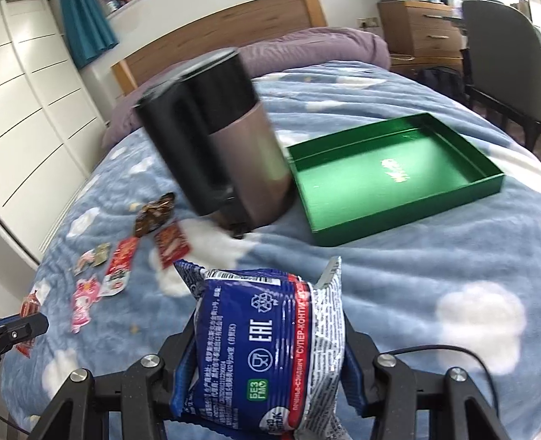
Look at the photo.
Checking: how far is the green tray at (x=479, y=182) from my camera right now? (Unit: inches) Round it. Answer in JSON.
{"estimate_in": 10}

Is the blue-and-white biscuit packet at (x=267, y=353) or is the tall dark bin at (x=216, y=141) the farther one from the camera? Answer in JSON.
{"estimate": "tall dark bin"}

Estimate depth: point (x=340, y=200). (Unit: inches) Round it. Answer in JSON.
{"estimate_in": 14}

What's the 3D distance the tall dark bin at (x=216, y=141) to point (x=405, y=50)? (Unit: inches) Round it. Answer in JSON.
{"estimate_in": 71}

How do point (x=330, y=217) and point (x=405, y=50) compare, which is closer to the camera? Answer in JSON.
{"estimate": "point (x=330, y=217)"}

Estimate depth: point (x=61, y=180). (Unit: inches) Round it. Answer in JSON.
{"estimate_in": 44}

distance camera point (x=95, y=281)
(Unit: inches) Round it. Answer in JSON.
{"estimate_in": 15}

